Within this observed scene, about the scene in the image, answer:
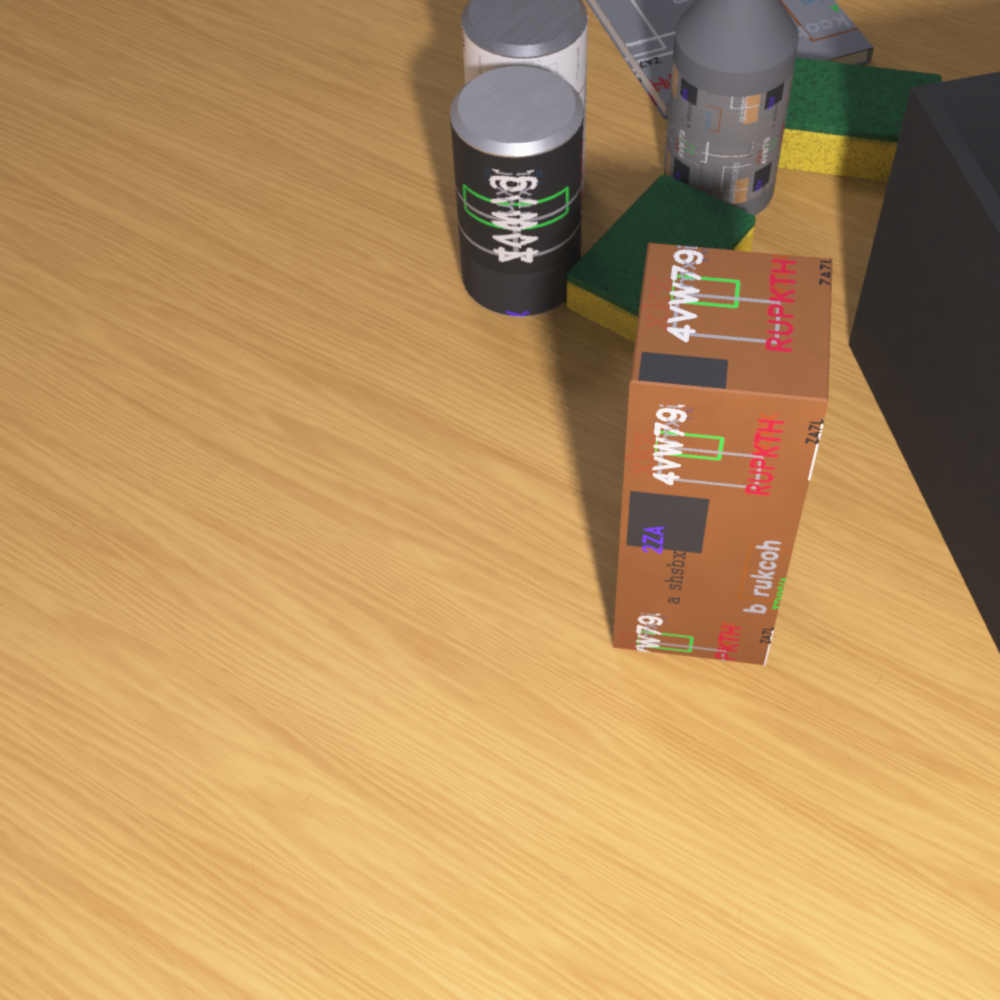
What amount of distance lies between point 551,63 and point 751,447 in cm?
30.0

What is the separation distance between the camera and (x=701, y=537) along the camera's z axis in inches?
23.45

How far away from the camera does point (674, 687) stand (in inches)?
26.26

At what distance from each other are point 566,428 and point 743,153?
0.607 ft

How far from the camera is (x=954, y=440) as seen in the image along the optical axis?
0.674 meters

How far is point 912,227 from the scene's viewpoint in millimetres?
672

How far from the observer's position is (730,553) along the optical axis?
602 millimetres

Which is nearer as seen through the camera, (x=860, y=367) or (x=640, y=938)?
(x=640, y=938)

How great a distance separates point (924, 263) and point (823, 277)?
0.140m

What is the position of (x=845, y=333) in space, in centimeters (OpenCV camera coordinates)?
(18.6, -9.0, 78.7)

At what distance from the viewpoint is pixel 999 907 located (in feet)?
1.981

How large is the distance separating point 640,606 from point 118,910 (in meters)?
0.257

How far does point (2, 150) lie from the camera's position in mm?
894

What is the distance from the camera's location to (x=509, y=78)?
730 mm

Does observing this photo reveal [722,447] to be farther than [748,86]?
No

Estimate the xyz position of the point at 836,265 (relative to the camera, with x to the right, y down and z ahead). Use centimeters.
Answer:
(18.8, -13.1, 81.6)
